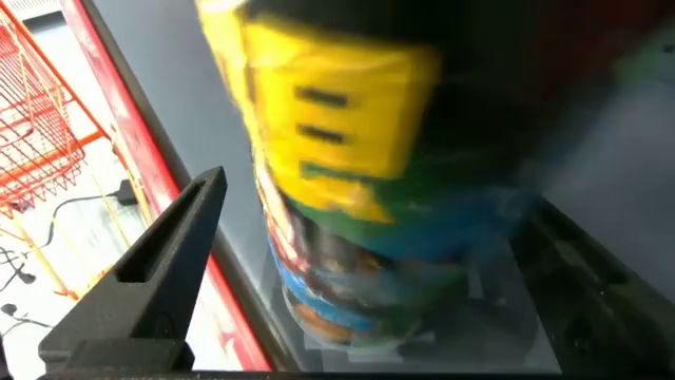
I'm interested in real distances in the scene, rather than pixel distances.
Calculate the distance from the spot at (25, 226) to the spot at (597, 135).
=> 1.49 metres
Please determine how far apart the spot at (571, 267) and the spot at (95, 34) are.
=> 0.34 metres
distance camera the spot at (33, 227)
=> 1.12 metres
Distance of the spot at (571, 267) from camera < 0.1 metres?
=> yes
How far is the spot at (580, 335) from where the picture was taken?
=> 0.08 metres
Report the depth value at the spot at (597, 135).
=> 0.21 metres
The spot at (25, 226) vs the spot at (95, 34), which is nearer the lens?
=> the spot at (95, 34)
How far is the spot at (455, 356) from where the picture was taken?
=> 0.14 metres
